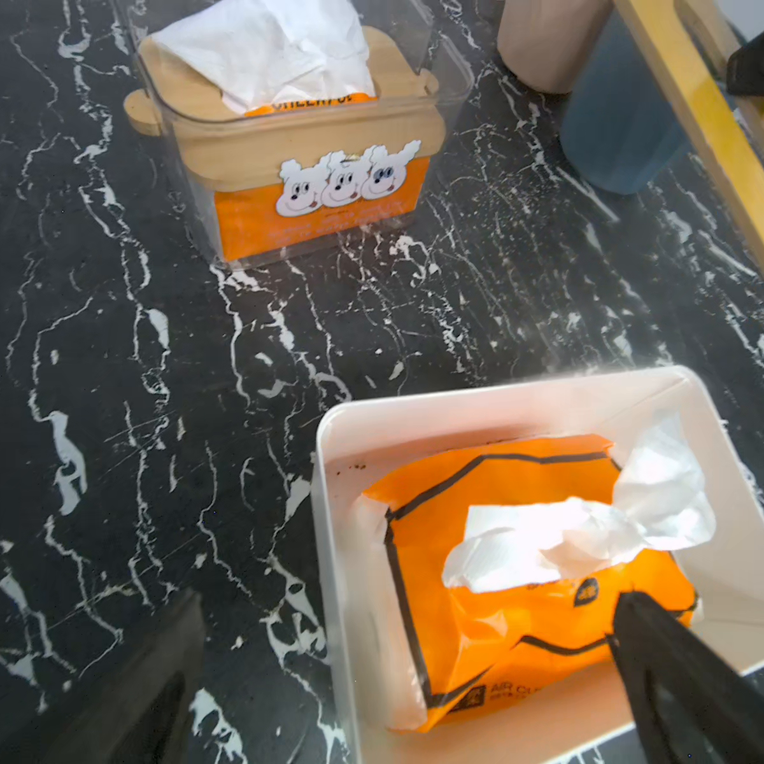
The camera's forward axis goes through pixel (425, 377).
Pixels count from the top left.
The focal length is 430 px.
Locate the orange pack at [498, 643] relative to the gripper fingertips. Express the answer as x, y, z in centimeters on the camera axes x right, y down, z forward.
(3.1, 4.2, 6.0)

